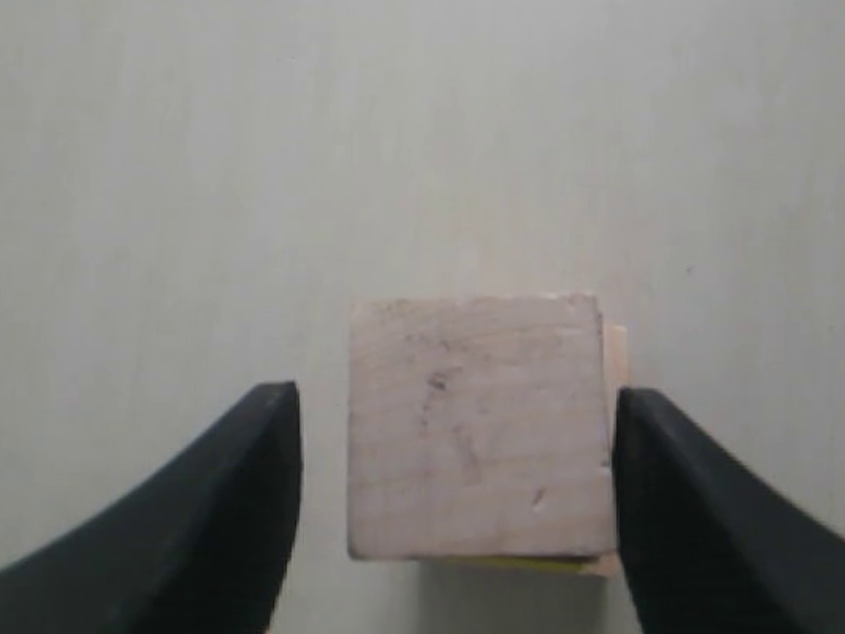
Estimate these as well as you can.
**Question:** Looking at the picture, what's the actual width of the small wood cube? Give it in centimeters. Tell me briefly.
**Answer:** The small wood cube measures 4.0 cm across.

